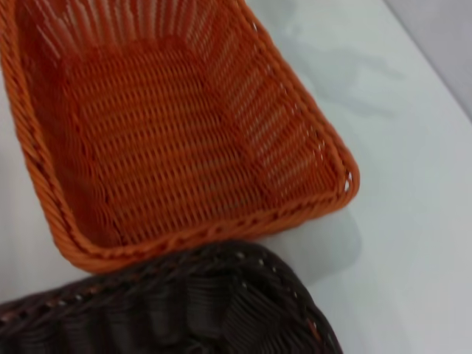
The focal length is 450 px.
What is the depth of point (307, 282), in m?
0.331
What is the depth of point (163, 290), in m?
0.245
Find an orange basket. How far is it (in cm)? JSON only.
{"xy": [171, 133], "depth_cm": 38.1}
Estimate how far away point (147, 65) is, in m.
0.421
